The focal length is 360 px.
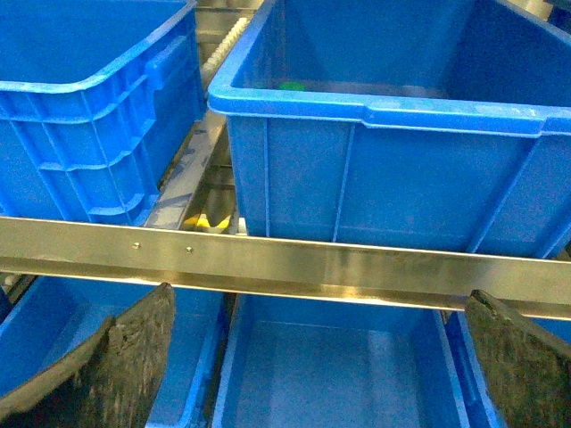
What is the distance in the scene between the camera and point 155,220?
1.281 feet

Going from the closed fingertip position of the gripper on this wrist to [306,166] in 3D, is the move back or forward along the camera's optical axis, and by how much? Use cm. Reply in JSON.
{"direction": "forward", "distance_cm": 20.0}

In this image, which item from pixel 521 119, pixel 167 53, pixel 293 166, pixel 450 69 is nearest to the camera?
pixel 521 119

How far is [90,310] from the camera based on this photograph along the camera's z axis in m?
0.865

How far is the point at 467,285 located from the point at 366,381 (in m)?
0.571

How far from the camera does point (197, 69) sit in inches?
21.32

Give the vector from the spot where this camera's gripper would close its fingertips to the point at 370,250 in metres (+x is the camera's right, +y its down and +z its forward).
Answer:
(0.066, 0.006, 0.211)

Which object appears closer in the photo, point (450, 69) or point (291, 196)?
point (291, 196)

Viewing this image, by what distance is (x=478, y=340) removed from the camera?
0.095 meters

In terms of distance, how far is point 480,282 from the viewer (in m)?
0.327

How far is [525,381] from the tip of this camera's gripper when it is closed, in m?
0.052

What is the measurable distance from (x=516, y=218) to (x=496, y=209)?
0.111 ft

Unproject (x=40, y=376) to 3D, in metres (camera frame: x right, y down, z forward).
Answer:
(-0.045, 0.029, 0.065)

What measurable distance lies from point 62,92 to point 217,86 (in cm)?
12.5

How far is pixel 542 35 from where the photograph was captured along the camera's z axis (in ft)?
1.400

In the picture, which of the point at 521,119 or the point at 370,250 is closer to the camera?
the point at 521,119

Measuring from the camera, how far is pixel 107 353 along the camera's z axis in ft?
0.235

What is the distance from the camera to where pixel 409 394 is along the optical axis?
794 mm

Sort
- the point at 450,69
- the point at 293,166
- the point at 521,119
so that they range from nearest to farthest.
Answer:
the point at 521,119 < the point at 293,166 < the point at 450,69

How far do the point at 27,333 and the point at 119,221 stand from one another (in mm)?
580

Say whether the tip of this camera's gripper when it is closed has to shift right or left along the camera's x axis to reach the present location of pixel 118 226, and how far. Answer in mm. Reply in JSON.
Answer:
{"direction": "left", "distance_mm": 160}

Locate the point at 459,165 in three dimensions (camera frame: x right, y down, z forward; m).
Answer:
(0.141, -0.043, 0.287)

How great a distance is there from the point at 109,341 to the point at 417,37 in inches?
28.59

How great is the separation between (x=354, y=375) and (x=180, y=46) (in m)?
0.749

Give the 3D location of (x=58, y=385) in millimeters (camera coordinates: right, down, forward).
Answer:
(-40, 29, 62)

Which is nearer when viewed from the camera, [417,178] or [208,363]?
[417,178]

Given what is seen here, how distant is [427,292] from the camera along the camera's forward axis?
0.342m
